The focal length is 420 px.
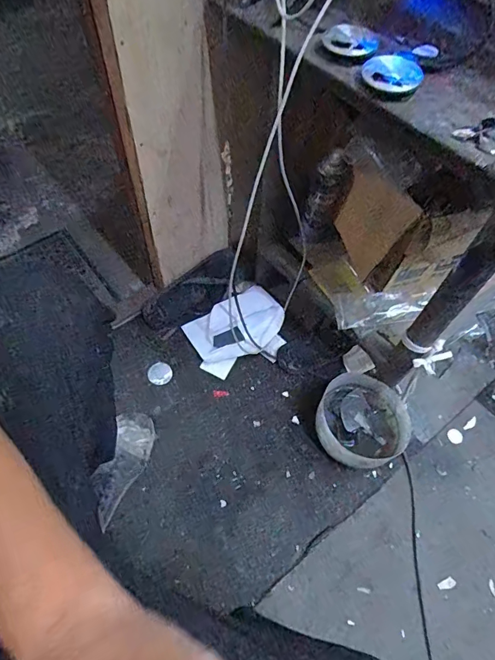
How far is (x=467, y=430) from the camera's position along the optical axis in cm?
81.8

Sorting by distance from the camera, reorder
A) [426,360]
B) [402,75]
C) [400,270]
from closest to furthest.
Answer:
[402,75] → [426,360] → [400,270]

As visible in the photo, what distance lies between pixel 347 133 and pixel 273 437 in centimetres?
54.7

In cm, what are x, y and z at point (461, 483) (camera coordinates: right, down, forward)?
(39.3, 28.2, 76.7)

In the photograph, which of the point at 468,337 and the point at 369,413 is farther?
the point at 468,337

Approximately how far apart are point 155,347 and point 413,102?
2.092 ft

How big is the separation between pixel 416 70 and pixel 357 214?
37.2 cm

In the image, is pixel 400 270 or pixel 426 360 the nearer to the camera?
pixel 426 360

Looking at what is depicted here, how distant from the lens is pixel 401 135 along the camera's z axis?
636mm

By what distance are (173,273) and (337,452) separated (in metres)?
0.503

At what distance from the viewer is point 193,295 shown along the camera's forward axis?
889 mm

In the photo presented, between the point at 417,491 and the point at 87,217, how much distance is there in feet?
3.184

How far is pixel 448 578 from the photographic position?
688mm

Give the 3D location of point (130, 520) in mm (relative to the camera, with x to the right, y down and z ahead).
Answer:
(-185, 300, 658)

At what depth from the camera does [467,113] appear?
40.3 cm

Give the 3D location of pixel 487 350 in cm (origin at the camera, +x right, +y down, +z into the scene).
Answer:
(52.5, 4.5, 91.4)

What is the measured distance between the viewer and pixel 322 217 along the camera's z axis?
80.7 centimetres

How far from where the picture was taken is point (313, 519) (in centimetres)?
71.7

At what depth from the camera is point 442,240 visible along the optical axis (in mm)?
632

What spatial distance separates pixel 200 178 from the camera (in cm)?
74.8

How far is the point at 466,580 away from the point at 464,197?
62.3cm

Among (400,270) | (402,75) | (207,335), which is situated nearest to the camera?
(402,75)
